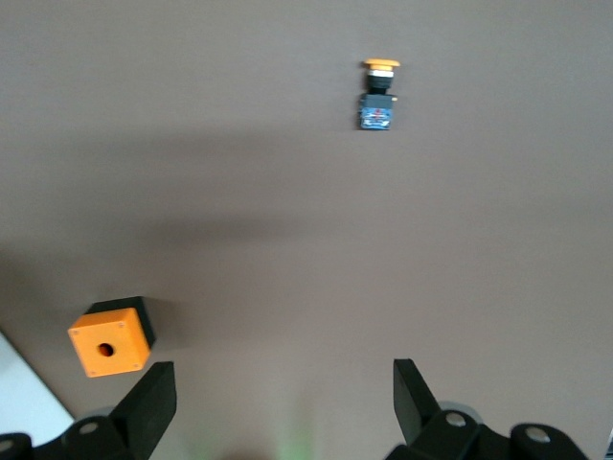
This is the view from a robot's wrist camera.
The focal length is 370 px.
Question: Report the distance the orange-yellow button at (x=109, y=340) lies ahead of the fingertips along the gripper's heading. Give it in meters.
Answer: 0.300 meters

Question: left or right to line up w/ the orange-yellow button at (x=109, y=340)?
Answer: left

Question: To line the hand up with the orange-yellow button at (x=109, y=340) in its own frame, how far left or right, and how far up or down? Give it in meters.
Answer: left 0.242 meters, then down 0.116 meters

